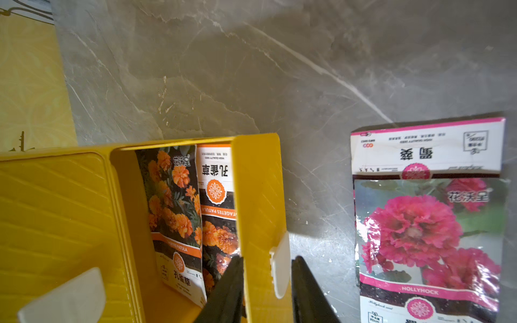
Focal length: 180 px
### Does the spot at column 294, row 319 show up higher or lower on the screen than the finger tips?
In the photo, the spot at column 294, row 319 appears lower than the finger tips.

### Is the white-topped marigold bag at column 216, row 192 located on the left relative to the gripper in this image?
Yes

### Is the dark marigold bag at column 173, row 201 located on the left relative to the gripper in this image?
Yes

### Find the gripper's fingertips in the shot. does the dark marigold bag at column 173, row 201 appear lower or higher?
In the shot, the dark marigold bag at column 173, row 201 appears higher than the gripper's fingertips.

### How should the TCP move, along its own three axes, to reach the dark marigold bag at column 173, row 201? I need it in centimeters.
It's 10.5 cm to the left, 4.4 cm down and 10.6 cm forward.

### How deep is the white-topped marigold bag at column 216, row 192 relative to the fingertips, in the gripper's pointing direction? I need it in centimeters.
Estimated 8.7 cm.

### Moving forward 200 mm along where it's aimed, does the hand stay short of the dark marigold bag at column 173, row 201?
No

